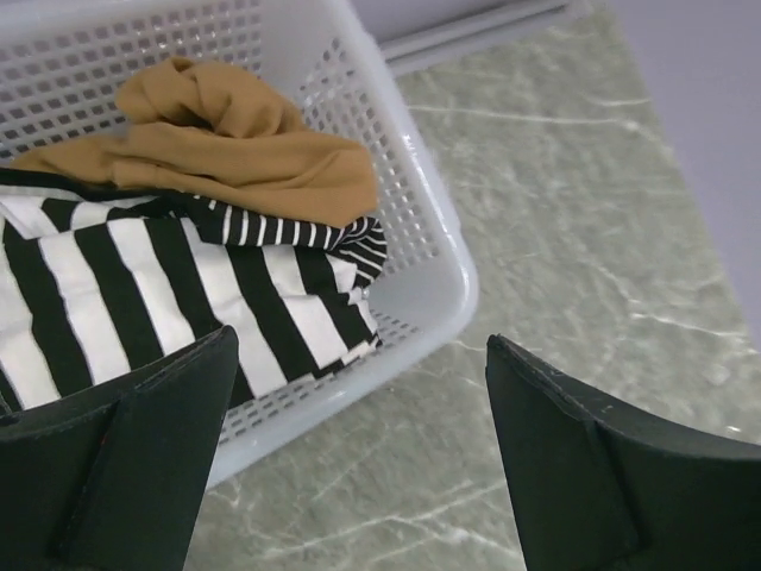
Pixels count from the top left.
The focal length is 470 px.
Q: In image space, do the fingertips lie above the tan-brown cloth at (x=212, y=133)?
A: no
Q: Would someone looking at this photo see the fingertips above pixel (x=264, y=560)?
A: yes
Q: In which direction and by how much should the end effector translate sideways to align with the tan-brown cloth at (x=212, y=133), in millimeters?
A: left by 92 millimeters
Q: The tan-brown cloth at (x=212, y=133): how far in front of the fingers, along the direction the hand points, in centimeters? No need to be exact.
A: 16 centimeters
